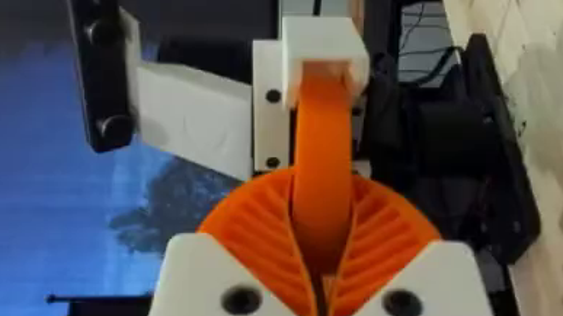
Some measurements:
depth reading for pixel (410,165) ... 420 millimetres.
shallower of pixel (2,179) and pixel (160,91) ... Pixel (160,91).
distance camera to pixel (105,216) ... 2202 millimetres.
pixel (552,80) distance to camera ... 354 millimetres.
